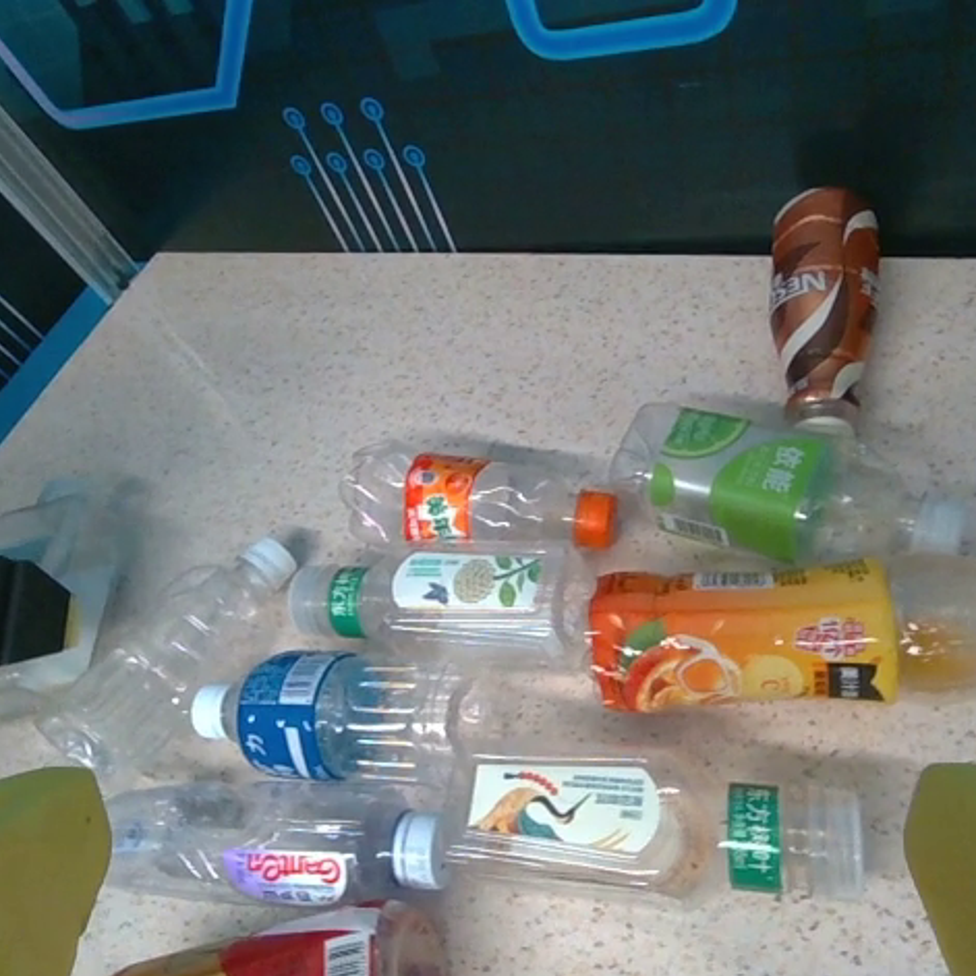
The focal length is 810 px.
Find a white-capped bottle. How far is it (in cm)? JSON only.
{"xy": [510, 601], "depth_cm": 38.2}
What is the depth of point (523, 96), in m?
0.52
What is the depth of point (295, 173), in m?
0.65
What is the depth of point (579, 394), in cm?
52.1
